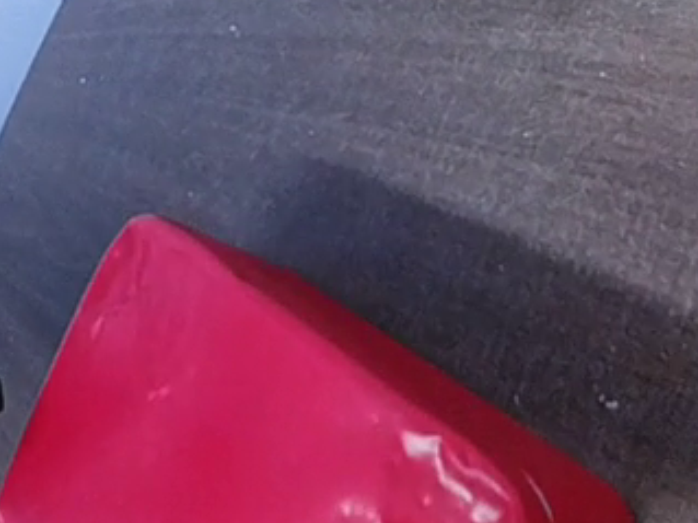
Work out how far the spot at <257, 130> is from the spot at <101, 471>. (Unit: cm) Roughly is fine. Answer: 17 centimetres
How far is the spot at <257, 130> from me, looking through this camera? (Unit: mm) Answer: 319 millimetres
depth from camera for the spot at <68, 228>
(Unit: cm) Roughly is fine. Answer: 41 centimetres
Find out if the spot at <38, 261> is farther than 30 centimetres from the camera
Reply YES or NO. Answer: YES
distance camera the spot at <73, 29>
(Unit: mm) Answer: 511 millimetres
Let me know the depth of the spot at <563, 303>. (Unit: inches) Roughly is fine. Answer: 8 inches
